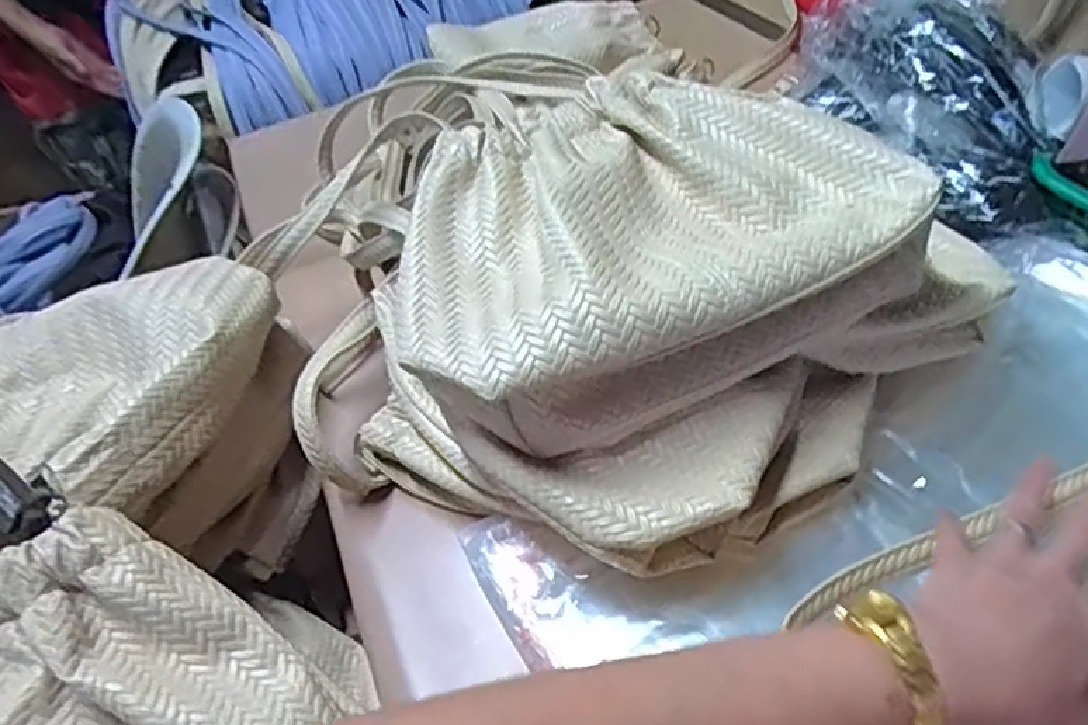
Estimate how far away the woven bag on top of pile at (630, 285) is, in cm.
46.4
